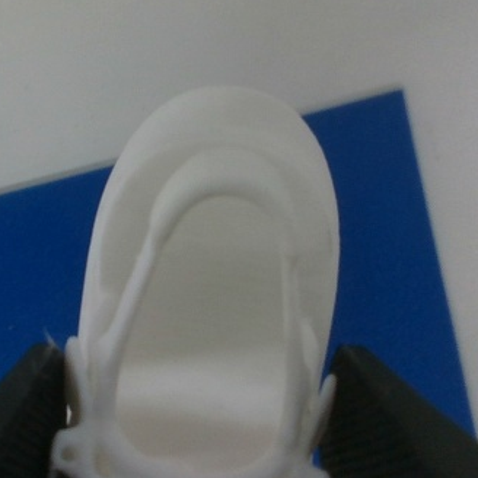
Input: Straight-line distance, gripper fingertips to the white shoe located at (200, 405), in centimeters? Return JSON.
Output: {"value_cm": 0.7}
